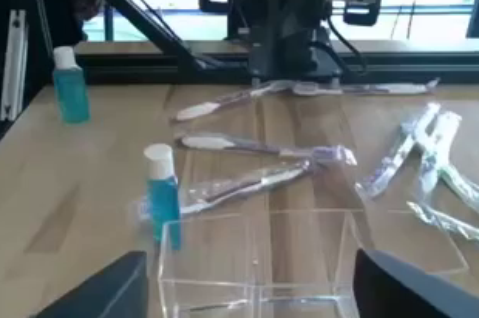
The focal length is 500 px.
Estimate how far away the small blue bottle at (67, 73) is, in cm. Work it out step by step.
Actual size ≈ 9.1 cm
Endpoints: (62, 46), (77, 122)
Apparent size = √((77 − 62)² + (122 − 46)²) = 77 px
Depth = focal length × actual size ÷ apparent size = 500 × 9.1 ÷ 77 = 59.1 cm
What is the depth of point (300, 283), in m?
0.385
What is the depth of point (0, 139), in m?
0.584
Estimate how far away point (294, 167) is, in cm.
51.2
